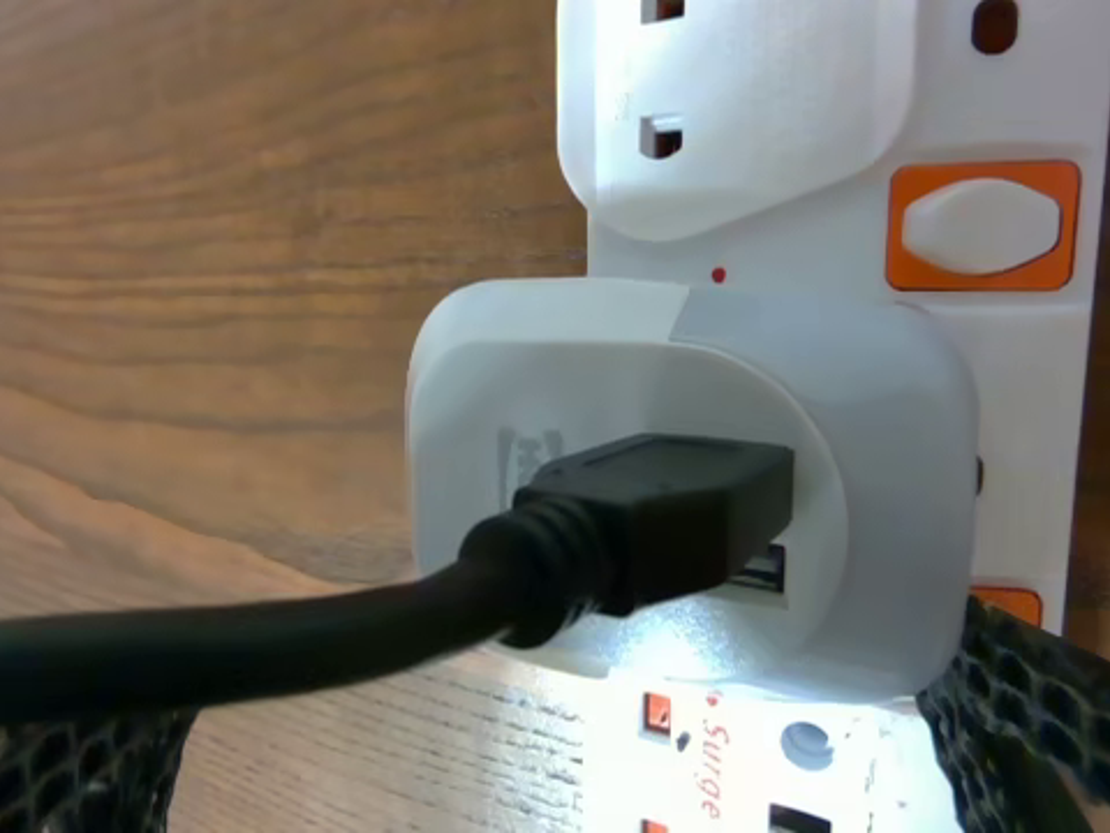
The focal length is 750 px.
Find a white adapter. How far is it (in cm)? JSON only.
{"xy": [683, 396], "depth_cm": 7.6}
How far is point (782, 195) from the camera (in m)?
0.098
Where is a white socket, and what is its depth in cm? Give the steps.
Pixel: (826, 93)
Edge pixels: (558, 121), (903, 121)
Size in pixels = 903 - 558 = 345 px
Real size ≈ 4.6 cm
Depth = focal length · real size / size in pixels = 750 · 4.6 / 345 = 10.0 cm
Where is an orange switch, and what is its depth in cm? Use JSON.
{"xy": [981, 225], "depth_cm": 9.1}
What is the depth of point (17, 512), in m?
0.260
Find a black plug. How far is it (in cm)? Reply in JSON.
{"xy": [674, 510], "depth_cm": 5.1}
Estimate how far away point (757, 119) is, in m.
0.098
